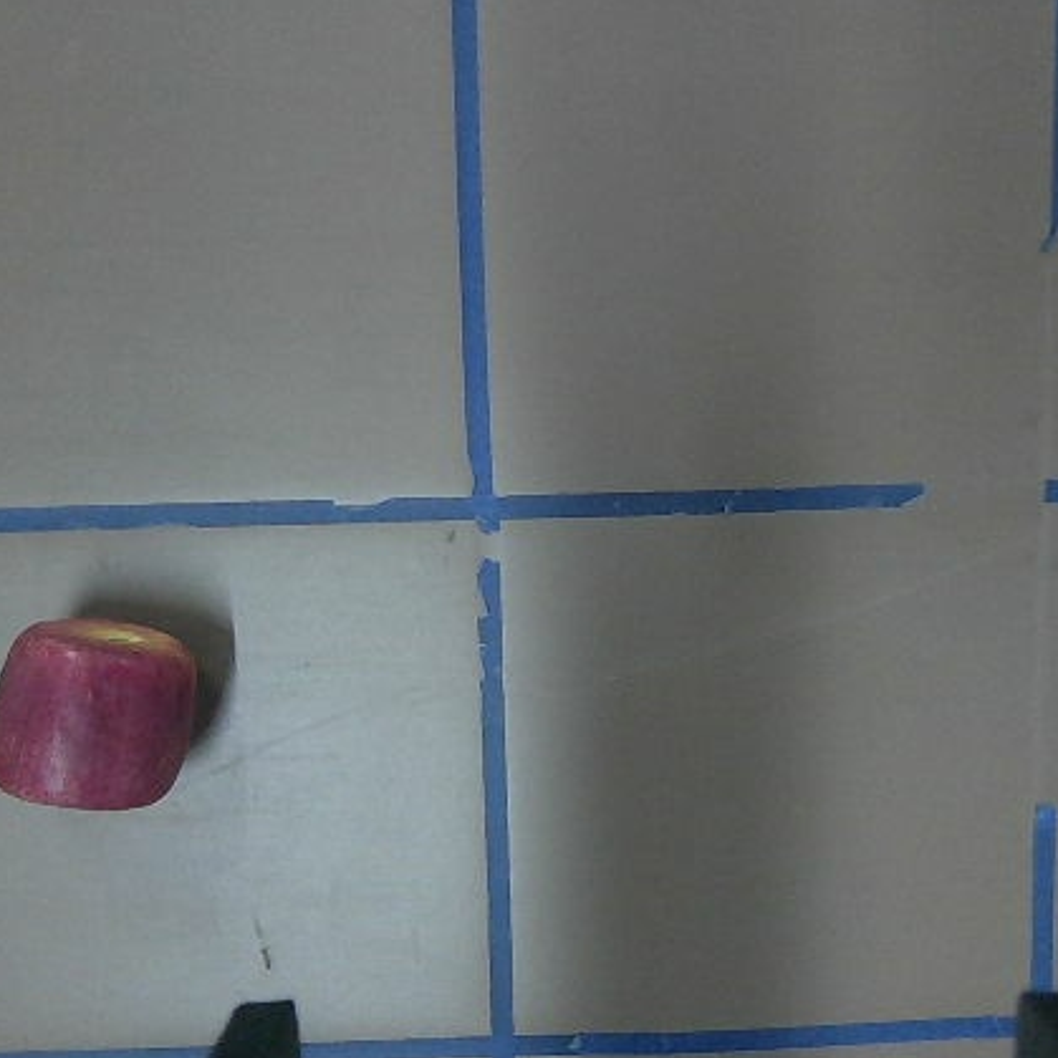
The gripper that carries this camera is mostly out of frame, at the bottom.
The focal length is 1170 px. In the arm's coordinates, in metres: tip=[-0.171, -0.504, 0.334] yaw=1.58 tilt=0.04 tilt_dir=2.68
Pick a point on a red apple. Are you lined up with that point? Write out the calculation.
Red apple: at (92, 718)
Spot straight below the gripper: (580, 676)
Gap right in the image ≈ -0.185 m
Gap up in the image ≈ -0.003 m
Image right, in the arm's axes = (cos(yaw), sin(yaw)) = (cos(1.58), sin(1.58)) = (-0.009, 1.000)
Image up, in the arm's axes = (-sin(yaw), cos(yaw)) = (-1.000, -0.009)
Move = gap right × image right + gap up × image up = -0.185 × (-0.009, 1.000) + (-0.003) × (-1.000, -0.009) = (0.005, -0.185) m
New position = tip + move = (-0.171, -0.504) + (0.005, -0.185) = (-0.166, -0.689) m
Distance to move = √(0.005² + (-0.185)²) = 0.185 m
Lined up (within 0.02 m)? 0.185 ≥ 0.02, so no
